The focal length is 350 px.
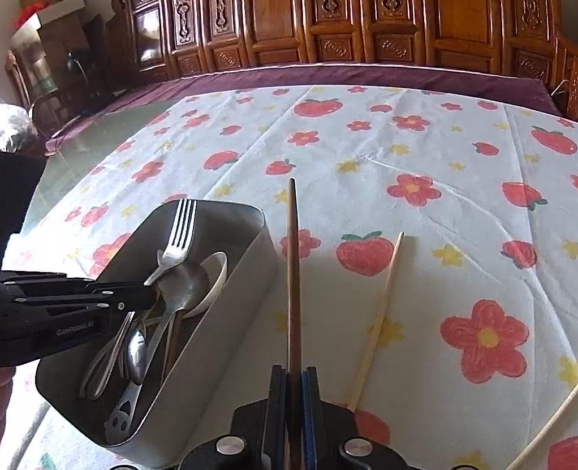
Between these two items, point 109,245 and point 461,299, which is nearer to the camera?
point 461,299

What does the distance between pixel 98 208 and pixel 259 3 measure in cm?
116.5

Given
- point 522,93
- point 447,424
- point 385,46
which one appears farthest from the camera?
point 385,46

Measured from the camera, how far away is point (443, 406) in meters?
0.183

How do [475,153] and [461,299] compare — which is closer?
[461,299]

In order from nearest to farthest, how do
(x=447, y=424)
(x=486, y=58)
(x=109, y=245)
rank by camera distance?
1. (x=447, y=424)
2. (x=109, y=245)
3. (x=486, y=58)

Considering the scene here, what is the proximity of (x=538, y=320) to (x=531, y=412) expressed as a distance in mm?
75

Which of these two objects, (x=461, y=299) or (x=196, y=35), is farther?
(x=196, y=35)

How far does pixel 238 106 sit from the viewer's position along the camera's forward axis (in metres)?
0.634

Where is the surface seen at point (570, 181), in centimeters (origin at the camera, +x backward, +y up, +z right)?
(-32.2, 8.3, 34.1)

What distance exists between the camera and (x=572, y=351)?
0.600 feet

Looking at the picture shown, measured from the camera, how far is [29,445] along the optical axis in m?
0.200

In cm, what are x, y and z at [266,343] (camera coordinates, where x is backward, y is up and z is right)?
(-24.4, -7.8, -1.7)

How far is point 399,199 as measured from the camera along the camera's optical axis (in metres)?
0.337

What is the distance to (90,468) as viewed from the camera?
18.4cm

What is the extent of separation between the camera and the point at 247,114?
587mm

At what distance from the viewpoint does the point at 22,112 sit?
140.5 cm

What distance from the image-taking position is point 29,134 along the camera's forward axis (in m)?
1.424

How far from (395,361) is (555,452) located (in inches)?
5.18

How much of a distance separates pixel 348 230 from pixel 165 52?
1.623 meters

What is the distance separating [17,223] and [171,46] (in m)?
1.674

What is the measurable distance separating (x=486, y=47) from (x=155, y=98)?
125.3cm

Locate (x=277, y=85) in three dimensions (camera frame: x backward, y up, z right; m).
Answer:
(-1.043, 0.482, -0.035)
